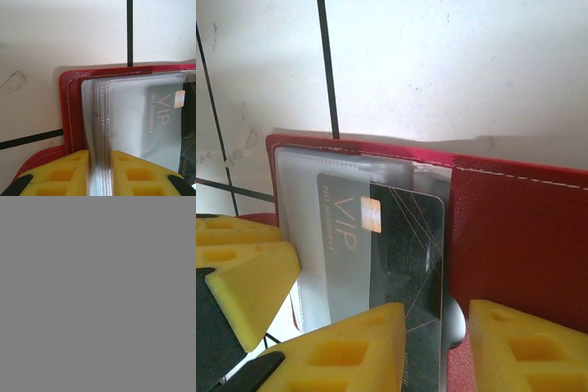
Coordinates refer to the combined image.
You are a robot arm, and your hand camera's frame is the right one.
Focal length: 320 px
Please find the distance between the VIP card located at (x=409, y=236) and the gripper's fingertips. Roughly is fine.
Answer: 1 in
